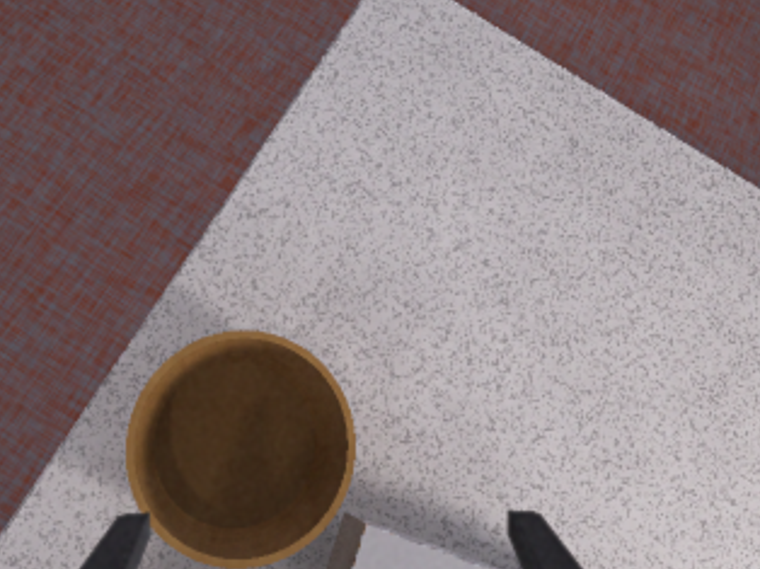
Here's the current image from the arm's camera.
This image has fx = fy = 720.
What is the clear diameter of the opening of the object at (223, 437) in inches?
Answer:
3.6 inches.
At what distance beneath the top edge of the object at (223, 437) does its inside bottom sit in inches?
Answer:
2.7 inches.
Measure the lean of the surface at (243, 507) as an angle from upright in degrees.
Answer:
90°.
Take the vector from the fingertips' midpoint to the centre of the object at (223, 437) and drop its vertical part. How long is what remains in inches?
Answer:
0.7 inches.
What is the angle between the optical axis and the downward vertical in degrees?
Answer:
18°.
